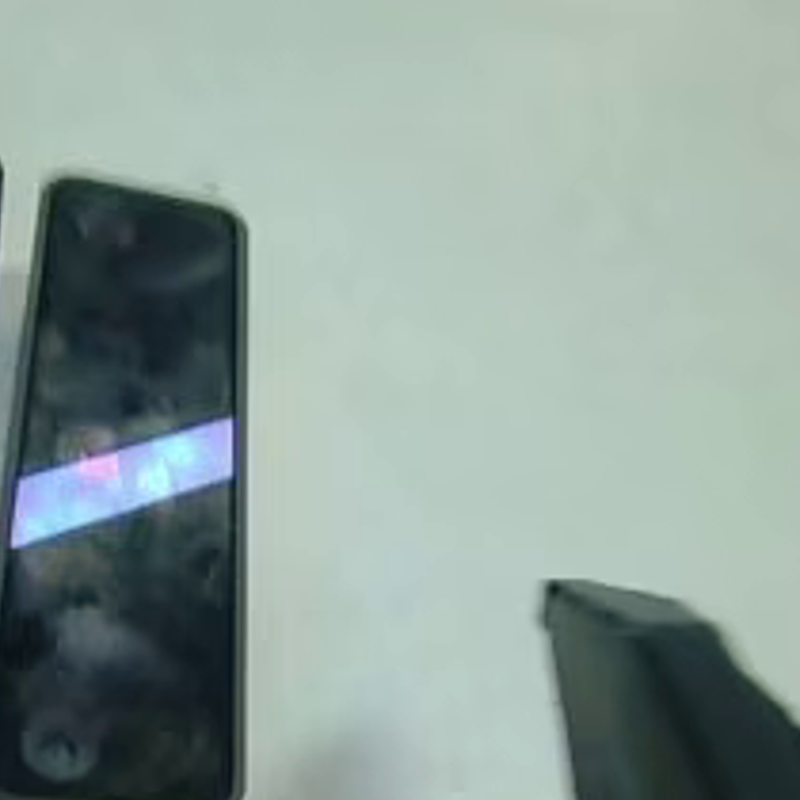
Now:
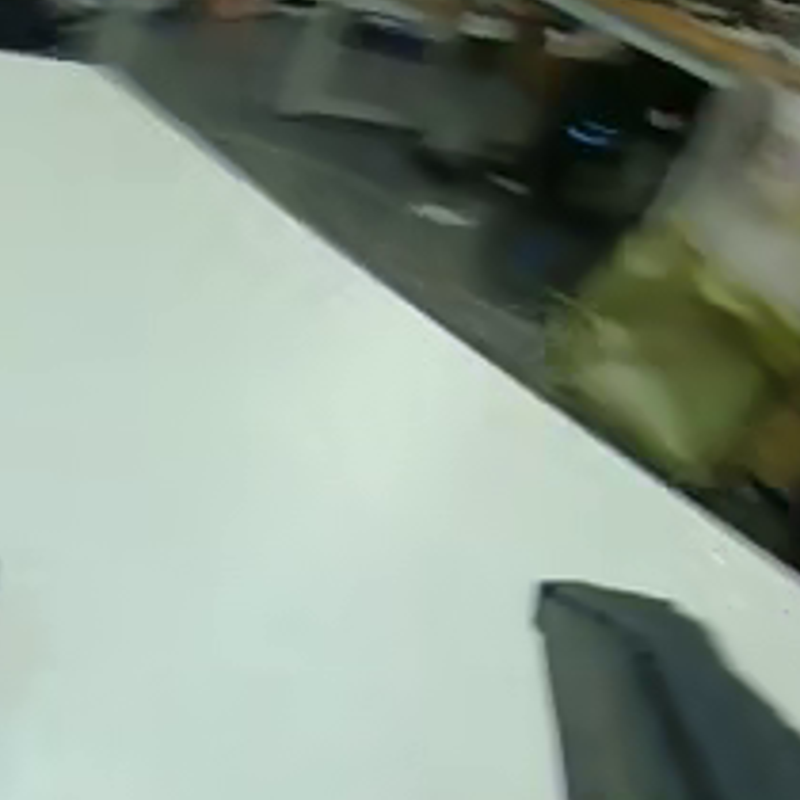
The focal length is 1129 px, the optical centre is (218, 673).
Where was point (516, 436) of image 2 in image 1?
out of view
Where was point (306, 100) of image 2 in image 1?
out of view
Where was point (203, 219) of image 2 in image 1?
out of view
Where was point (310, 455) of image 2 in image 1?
out of view
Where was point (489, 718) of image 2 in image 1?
out of view
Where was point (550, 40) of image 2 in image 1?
out of view
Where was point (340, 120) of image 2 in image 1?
out of view
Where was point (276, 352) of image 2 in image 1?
out of view
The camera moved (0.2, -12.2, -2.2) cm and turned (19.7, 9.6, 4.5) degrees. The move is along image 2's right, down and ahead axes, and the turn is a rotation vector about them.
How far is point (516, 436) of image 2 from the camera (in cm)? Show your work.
Match in image 1: out of view, so can't triangulate
Depth by eye ≈ 58.0 cm
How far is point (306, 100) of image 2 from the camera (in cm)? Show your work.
Match in image 1: out of view, so can't triangulate
Depth by eye ≈ 386.9 cm
